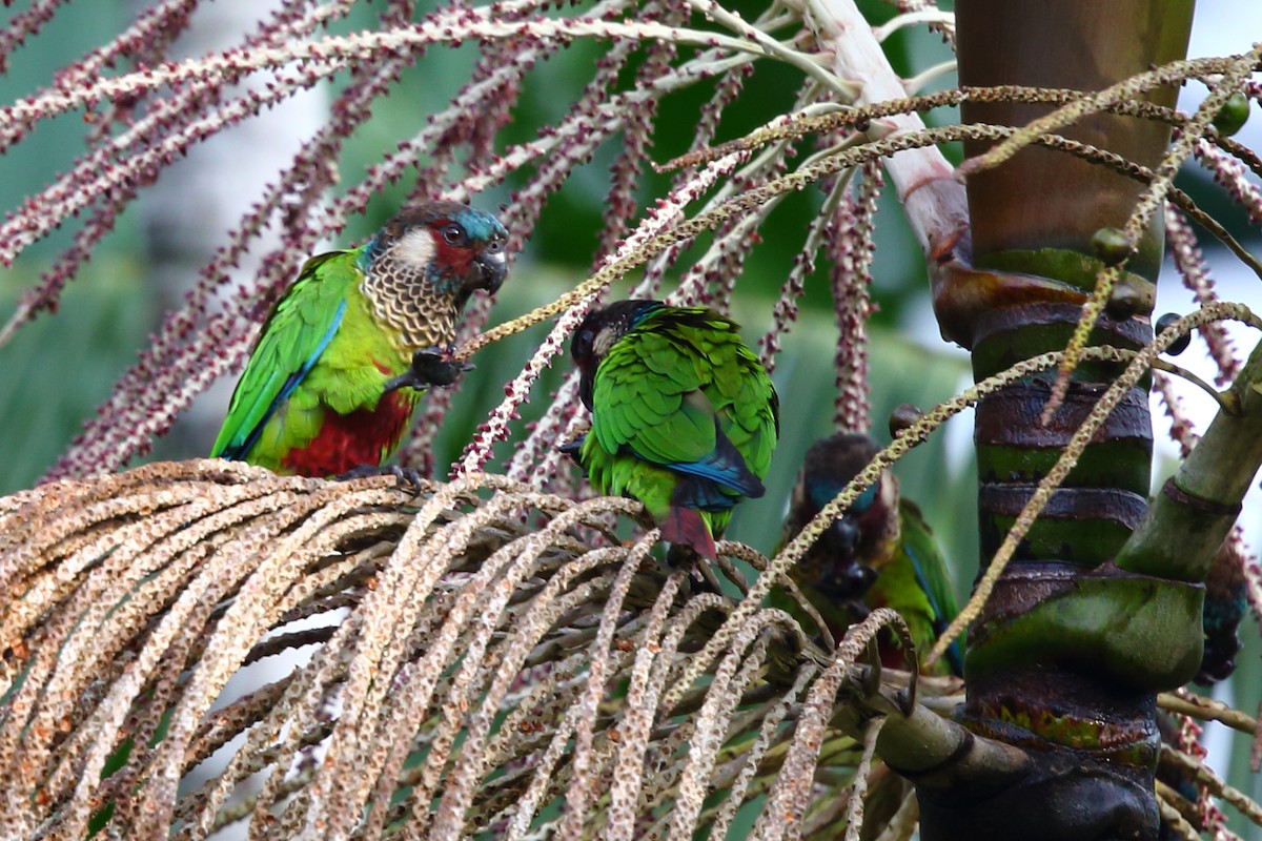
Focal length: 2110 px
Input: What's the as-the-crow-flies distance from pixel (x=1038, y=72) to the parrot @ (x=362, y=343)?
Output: 377 millimeters.
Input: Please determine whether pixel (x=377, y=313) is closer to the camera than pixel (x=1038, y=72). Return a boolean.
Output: False
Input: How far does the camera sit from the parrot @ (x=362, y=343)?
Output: 931 millimeters.
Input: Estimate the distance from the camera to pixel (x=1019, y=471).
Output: 655 millimeters.
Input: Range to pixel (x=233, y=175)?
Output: 1031 millimeters.
